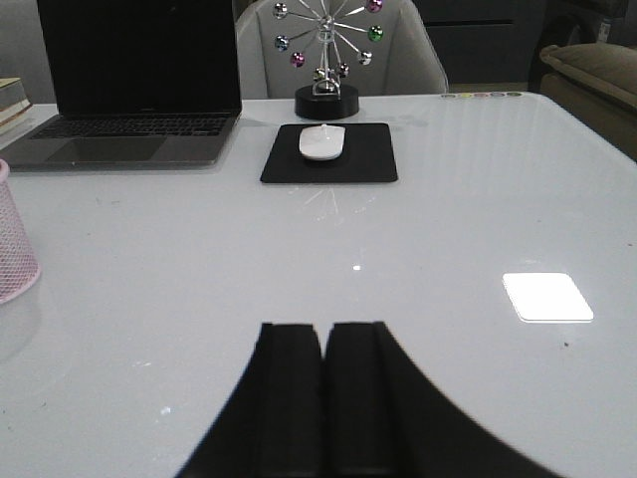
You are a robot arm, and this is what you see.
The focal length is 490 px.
### Depth-wise, the spot at 74,221 or the spot at 106,269: which comes first?
The spot at 106,269

### Does the spot at 560,342 lie farther from the camera than the spot at 553,185? (yes/no)
No

### Tell me the depth offset from the spot at 389,343 to the spot at 224,220.
16 inches

### what's the real distance the spot at 106,269 to the spot at 553,185
19 inches

### If I drew a straight line from the spot at 389,343 to the spot at 560,342, how long would it be?
11 inches

### Tell me the distance between the spot at 224,220 and the spot at 590,436.
14 inches

### Could you estimate how far the spot at 590,436 is from the camera?
11 inches

